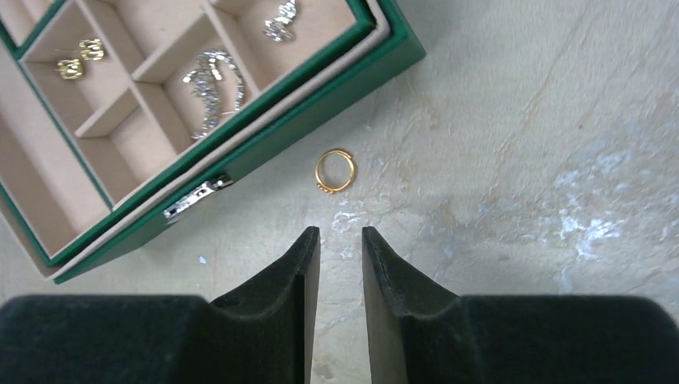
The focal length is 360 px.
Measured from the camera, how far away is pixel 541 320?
32 mm

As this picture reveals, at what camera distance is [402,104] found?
17.5 centimetres

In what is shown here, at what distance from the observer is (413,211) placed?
0.609 feet

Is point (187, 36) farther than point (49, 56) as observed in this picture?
No

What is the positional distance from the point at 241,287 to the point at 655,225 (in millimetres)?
175

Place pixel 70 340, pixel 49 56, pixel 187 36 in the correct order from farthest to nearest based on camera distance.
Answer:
pixel 49 56 > pixel 187 36 > pixel 70 340

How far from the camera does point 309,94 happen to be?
0.421 feet

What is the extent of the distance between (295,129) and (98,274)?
8.88 inches

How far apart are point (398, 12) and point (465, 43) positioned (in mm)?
60

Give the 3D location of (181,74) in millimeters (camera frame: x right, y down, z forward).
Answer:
(-70, -53, 160)

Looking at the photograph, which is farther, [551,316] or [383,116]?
[383,116]

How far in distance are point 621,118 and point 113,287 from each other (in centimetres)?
33.6

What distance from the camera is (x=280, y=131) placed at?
5.67 inches

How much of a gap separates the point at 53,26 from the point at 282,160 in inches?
4.66

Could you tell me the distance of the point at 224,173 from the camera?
16.1cm

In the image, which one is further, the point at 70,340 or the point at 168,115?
the point at 168,115

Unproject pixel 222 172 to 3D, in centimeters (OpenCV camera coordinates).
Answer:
(-5.1, -0.9, 15.7)

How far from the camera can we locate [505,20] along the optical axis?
15.3cm

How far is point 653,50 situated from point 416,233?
0.124 metres

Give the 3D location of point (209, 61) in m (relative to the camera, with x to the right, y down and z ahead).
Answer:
(-0.055, -0.056, 0.153)

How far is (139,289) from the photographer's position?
0.874ft

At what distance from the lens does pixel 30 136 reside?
205 millimetres

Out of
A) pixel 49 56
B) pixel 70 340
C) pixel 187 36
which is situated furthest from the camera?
pixel 49 56
